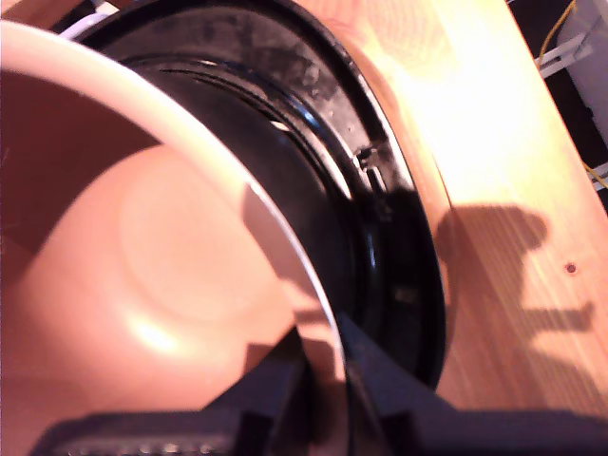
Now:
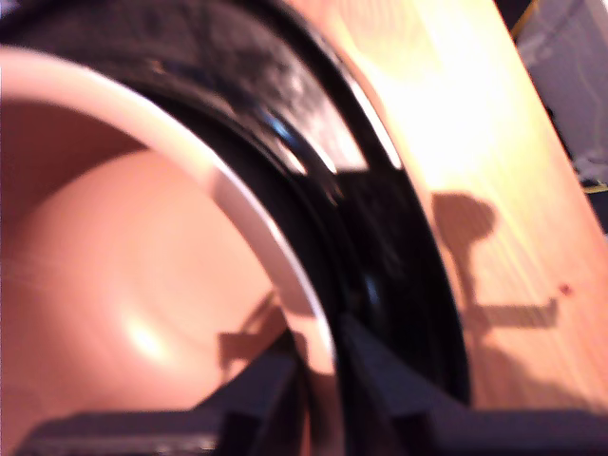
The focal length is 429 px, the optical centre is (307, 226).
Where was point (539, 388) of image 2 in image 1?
[544, 358]
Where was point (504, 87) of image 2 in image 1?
[516, 83]
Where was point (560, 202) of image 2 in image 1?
[566, 188]
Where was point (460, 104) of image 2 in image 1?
[475, 98]
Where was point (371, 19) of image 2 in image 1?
[397, 24]
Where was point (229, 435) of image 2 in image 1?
on the gripper
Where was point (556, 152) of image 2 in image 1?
[563, 142]
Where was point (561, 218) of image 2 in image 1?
[568, 202]
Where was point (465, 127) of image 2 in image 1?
[480, 119]
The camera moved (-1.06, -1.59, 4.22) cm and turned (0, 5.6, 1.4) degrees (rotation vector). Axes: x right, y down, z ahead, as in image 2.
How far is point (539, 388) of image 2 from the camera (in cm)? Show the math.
Same point in image 1: (544, 358)
Lens distortion: small
Corrected for the turn = (544, 358) rotated by (0, -5.6, -1.4) degrees = (495, 347)
Parallax in x = 495 - 539 = -44 px
Pixels from centre = 495 - 307 = 188 px
Depth = (focal length * move right - pixels from centre * move ahead) / parallax = (429 * (-1.06) - 188 * 4.22) / (-44) = (-454.74 - 793.36) / (-44) = -1248.1 / (-44) = 28.4 cm
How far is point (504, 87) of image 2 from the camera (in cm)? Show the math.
Same point in image 1: (516, 83)
Lens distortion: small
Corrected for the turn = (516, 83) rotated by (0, -5.6, -1.4) degrees = (463, 84)
Parallax in x = 463 - 504 = -41 px
Pixels from centre = 463 - 307 = 156 px
Depth = (focal length * move right - pixels from centre * move ahead) / parallax = (429 * (-1.06) - 156 * 4.22) / (-41) = (-454.74 - 658.32) / (-41) = -1113.06 / (-41) = 27.1 cm
